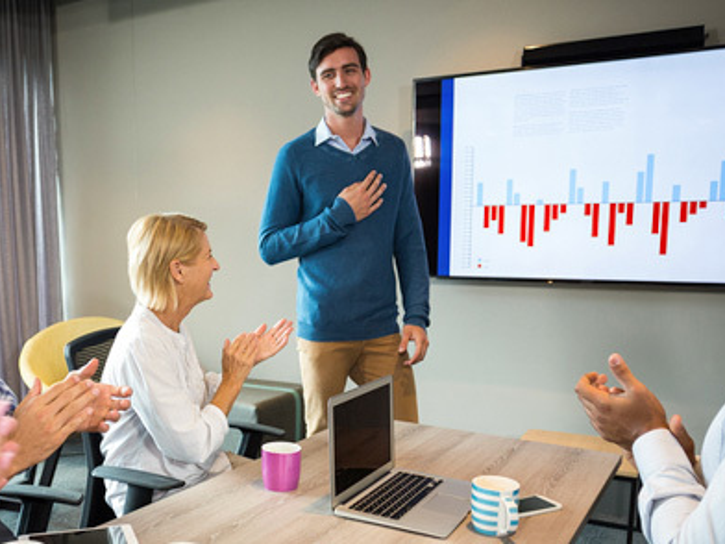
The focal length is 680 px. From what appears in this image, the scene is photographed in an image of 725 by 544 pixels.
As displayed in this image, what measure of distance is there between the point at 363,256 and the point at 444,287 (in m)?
1.13

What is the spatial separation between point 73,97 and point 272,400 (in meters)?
2.43

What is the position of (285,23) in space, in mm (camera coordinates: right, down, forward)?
(-415, -1327, 3610)

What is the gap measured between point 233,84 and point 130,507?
2749mm

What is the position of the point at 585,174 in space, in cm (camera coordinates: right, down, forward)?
(93, -41, 304)

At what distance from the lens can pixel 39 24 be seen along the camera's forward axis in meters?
4.09

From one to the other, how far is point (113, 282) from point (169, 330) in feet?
8.70

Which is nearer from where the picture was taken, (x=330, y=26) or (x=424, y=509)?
(x=424, y=509)

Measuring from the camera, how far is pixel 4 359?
388cm

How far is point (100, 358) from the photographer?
221 cm

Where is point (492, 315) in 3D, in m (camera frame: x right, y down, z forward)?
(0.61, 0.21, 3.35)

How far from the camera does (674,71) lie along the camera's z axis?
2878 millimetres

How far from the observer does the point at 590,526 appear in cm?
304

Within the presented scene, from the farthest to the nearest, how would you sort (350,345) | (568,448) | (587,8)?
(587,8) > (350,345) > (568,448)

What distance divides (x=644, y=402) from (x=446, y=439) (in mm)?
593

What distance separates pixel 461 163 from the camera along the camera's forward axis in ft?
10.5

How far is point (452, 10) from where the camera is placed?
3.28 meters

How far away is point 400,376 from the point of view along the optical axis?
2.42 meters

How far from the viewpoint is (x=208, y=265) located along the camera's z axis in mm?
1940

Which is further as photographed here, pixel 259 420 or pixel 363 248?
pixel 259 420

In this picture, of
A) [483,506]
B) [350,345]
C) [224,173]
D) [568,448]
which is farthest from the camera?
[224,173]

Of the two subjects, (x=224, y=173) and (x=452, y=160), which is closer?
(x=452, y=160)

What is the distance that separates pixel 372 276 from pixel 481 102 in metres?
1.21
